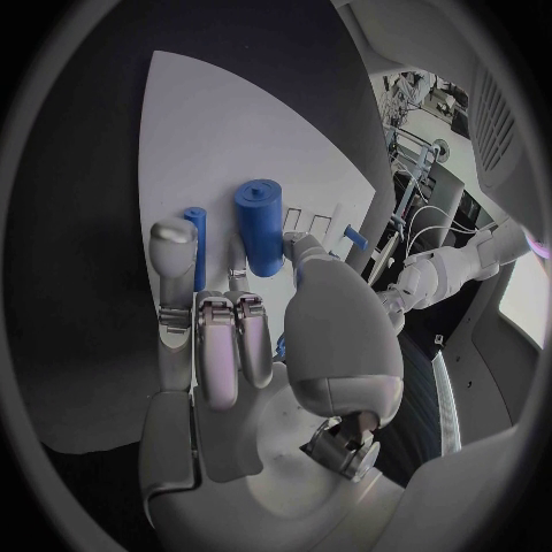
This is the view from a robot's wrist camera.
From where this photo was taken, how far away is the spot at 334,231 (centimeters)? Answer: 23.0 cm
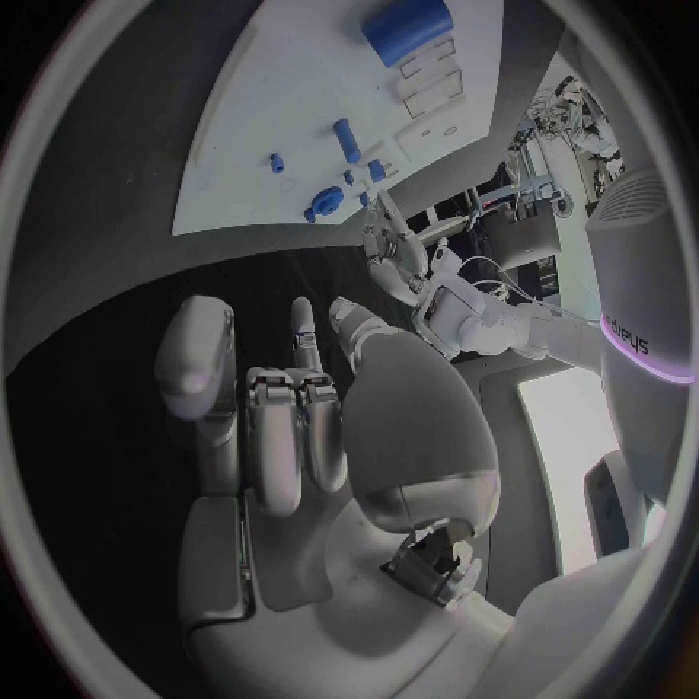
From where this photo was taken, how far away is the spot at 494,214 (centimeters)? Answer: 117.9 cm
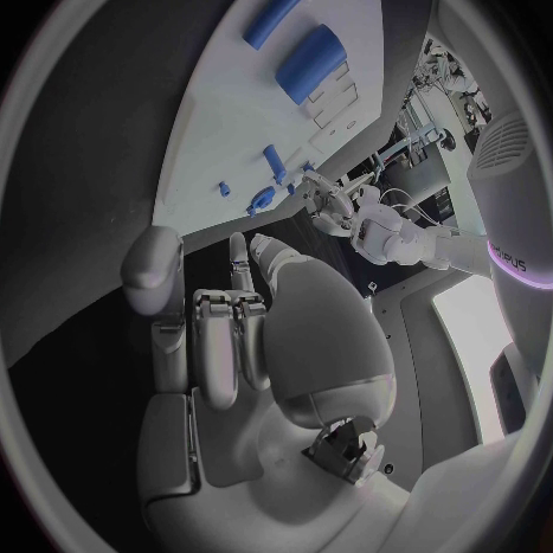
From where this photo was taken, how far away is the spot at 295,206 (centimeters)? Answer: 67.1 cm
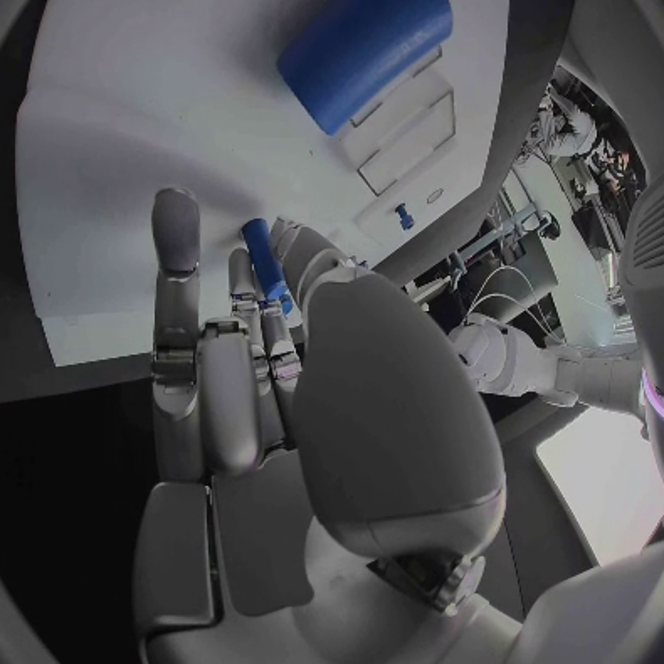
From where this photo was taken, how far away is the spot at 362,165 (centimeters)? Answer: 11.5 cm
